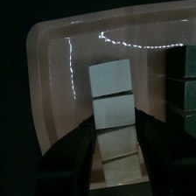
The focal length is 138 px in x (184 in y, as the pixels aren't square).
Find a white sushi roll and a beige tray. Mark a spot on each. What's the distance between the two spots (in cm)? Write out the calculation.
White sushi roll: at (112, 101), depth ≈ 11.4 cm
Beige tray: at (52, 79), depth ≈ 14.8 cm
Gap across the image ≈ 6.7 cm
Depth gap = 14.8 - 11.4 = 3.4 cm
Distance = √(gap across the image² + depth gap²) = √(6.7² + 3.4²) = 7.5 cm
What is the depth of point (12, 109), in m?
0.154
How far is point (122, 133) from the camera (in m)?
0.119
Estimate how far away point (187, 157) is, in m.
0.072
